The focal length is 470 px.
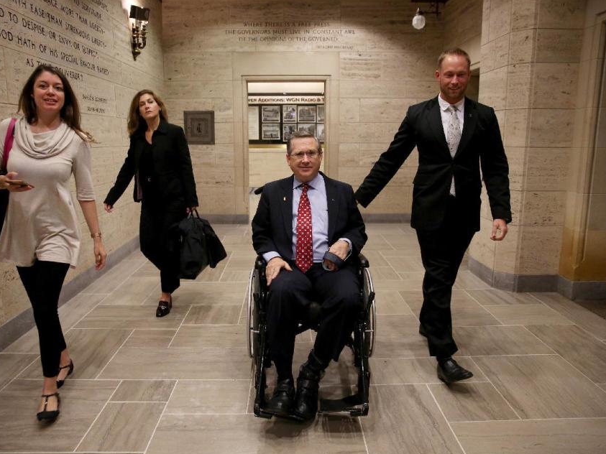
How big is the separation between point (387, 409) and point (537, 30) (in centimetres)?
317

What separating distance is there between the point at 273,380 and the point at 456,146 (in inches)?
63.1

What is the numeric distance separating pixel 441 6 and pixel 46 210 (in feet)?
21.7

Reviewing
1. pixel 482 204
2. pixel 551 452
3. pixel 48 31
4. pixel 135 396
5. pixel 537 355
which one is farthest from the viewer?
pixel 482 204

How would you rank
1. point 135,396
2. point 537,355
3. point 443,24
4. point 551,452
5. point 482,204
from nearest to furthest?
point 551,452 → point 135,396 → point 537,355 → point 482,204 → point 443,24

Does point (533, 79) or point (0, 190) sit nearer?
point (0, 190)

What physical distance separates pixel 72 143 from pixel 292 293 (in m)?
1.25

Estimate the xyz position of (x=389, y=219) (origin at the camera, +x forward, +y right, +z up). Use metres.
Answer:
(7.49, 1.37, 0.12)

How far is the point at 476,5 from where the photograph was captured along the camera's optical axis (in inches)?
231

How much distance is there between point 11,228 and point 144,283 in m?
2.30

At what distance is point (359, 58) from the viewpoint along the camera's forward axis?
702 cm

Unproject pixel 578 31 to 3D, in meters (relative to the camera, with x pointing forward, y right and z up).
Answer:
(3.76, 2.18, 1.55)

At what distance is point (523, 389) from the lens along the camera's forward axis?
2.50 meters

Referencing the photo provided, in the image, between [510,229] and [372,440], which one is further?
[510,229]

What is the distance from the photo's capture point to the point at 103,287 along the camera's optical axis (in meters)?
4.20

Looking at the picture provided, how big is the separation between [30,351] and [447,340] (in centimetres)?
251

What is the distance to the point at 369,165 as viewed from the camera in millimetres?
7338

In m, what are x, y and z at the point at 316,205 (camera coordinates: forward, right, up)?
(2.46, 0.07, 0.11)

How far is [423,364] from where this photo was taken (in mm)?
2791

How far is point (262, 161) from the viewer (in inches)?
472

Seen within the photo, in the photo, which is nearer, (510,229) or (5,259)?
(5,259)

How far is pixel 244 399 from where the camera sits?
94.1 inches

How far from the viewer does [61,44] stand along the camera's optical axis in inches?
152
